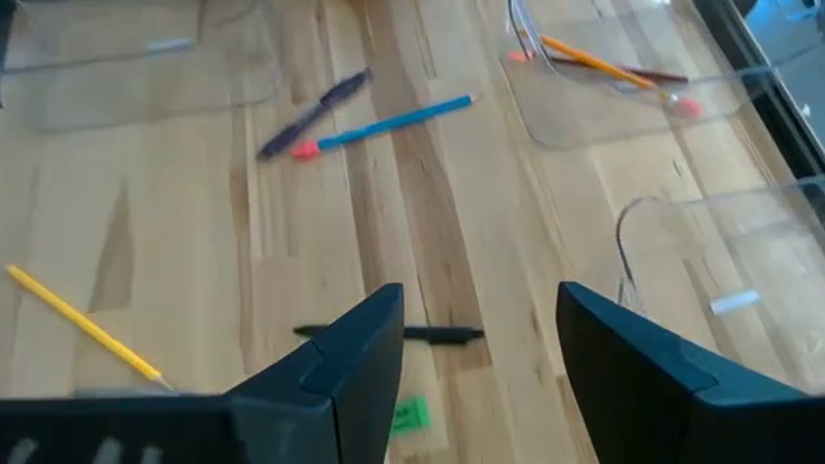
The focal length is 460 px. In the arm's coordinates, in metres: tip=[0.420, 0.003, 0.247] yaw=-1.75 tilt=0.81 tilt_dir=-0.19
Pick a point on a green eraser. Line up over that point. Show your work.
Green eraser: pixel (411, 411)
Where the gripper would land: (453, 394)
Offset right in the image ~ -0.031 m
Offset up in the image ~ -0.012 m
Image right, in the arm's axes = (cos(yaw), sin(yaw)) = (cos(-1.75), sin(-1.75)) = (-0.178, -0.984)
Image up, in the arm's axes = (-sin(yaw), cos(yaw)) = (0.984, -0.178)
Move = offset right * image right + offset up * image up = -0.031 * (-0.178, -0.984) + (-0.012) * (0.984, -0.178) = (-0.006, 0.033) m
Target = tip + move = (0.420, 0.003) + (-0.006, 0.033) = (0.414, 0.036) m
Length of the move = sqrt((-0.006)**2 + 0.033**2) = 0.034 m
Lined up to begin with (within 0.02 m)? 0.034 >= 0.02, so no
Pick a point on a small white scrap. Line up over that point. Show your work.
Small white scrap: pixel (745, 298)
Where the gripper would land: (453, 394)
Offset right in the image ~ 0.242 m
Offset up in the image ~ 0.076 m
Image right, in the arm's axes = (cos(yaw), sin(yaw)) = (cos(-1.75), sin(-1.75)) = (-0.178, -0.984)
Image up, in the arm's axes = (-sin(yaw), cos(yaw)) = (0.984, -0.178)
Move = offset right * image right + offset up * image up = 0.242 * (-0.178, -0.984) + 0.076 * (0.984, -0.178) = (0.032, -0.252) m
Target = tip + move = (0.420, 0.003) + (0.032, -0.252) = (0.452, -0.249) m
Length of the move = sqrt(0.032**2 + (-0.252)**2) = 0.254 m
Lined up to begin with (within 0.02 m)? 0.254 >= 0.02, so no
